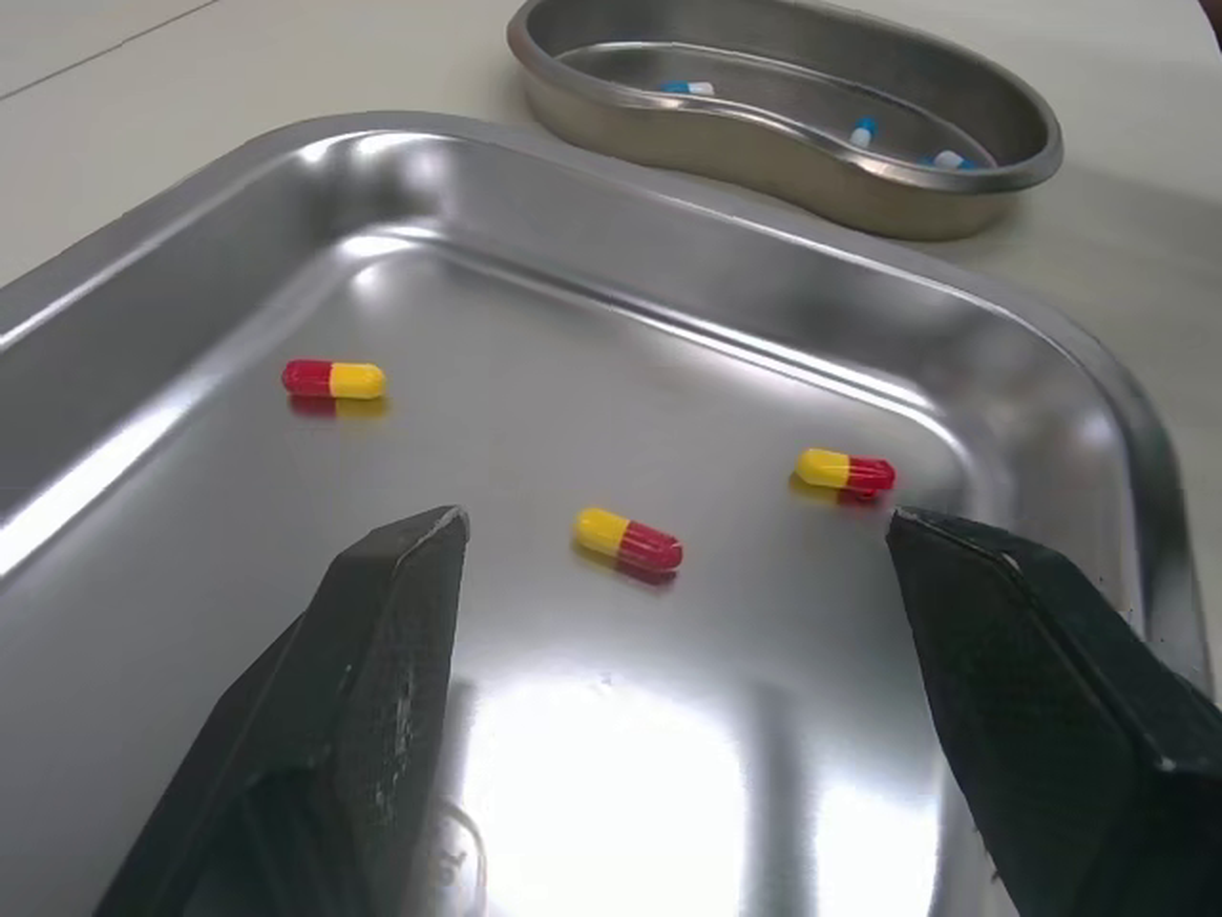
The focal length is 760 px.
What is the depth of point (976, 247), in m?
0.22
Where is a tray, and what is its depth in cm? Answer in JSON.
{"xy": [596, 329], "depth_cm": 18.1}
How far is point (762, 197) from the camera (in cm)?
22.3
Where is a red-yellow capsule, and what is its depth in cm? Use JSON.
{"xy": [638, 545], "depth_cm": 13.5}
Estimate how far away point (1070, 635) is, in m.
0.07
